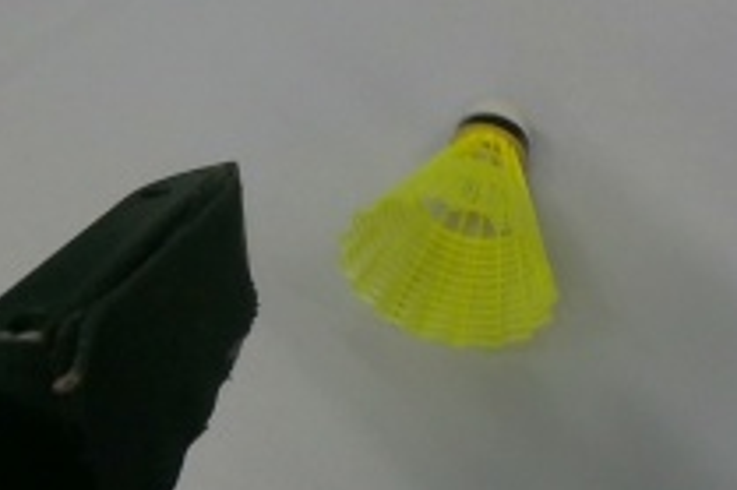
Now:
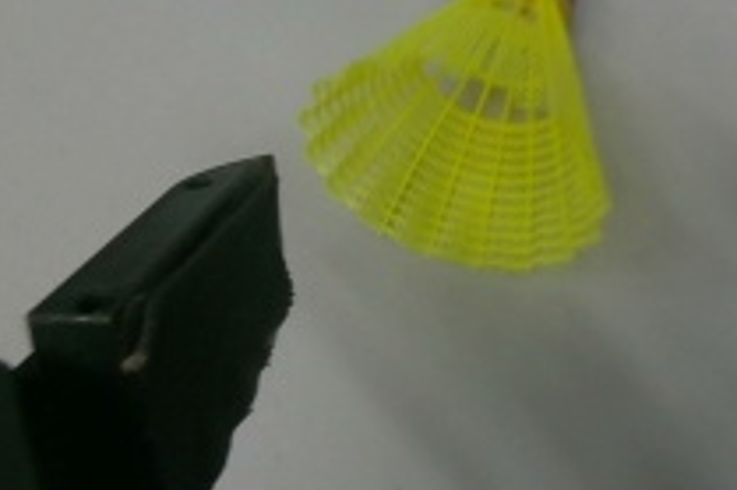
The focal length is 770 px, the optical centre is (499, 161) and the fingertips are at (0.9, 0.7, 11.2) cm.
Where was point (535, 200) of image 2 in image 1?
[503, 294]
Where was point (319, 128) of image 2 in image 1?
[350, 245]
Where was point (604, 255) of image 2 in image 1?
[557, 335]
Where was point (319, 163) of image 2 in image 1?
[347, 270]
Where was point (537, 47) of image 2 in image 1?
[502, 184]
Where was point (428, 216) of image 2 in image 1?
[423, 309]
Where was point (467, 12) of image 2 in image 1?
[451, 161]
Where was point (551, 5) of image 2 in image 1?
[512, 153]
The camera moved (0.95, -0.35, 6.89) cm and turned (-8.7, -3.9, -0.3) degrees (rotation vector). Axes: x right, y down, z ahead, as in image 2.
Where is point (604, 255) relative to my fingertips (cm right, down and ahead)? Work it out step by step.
Same point in image 1: (557, 335)
Lens distortion: small
With the camera's turn undone = (557, 335) rotated by (8.7, 3.9, 0.3) degrees = (608, 217)
Parallax in y = 217 - 255 = -38 px
Pixels from centre = 217 - 161 = 56 px
Depth = (focal length * move down - pixels from centre * move ahead) / parallax = (770 * (-0.35) - 56 * 6.89) / (-38) = (-269.5 - 385.84) / (-38) = -655.34 / (-38) = 17.2 cm
Right of the camera = (x - centre x) * depth / focal length = (604 - 499) * 17.2 / 770 = 2.3 cm
Down from the camera = (y - centre y) * depth / focal length = (255 - 161) * 17.2 / 770 = 2.1 cm
From the fingertips = (right, down, depth) - fingertips = (2.3, 2.1, 17.2) - (0.9, 0.7, 11.2) = (1.4, 1.4, 6.0) cm
Between the fingers? no
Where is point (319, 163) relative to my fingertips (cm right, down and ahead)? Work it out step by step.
Same point in image 1: (347, 270)
Lens distortion: small
With the camera's turn undone = (347, 270) rotated by (8.7, 3.9, 0.3) degrees = (402, 151)
Parallax in x = 402 - 319 = 83 px
Pixels from centre = 402 - 499 = -97 px
Depth = (focal length * move right - pixels from centre * move ahead) / parallax = (770 * 0.95 - (-97) * 6.89) / 83 = (731.5 - (-668.33)) / 83 = 1399.83 / 83 = 16.9 cm
Right of the camera = (x - centre x) * depth / focal length = (319 - 499) * 16.9 / 770 = -4.0 cm
Down from the camera = (y - centre y) * depth / focal length = (163 - 161) * 16.9 / 770 = 0.0 cm
From the fingertips = (right, down, depth) - fingertips = (-4.0, 0.0, 16.9) - (0.9, 0.7, 11.2) = (-4.9, -0.7, 5.7) cm
Between the fingers? no
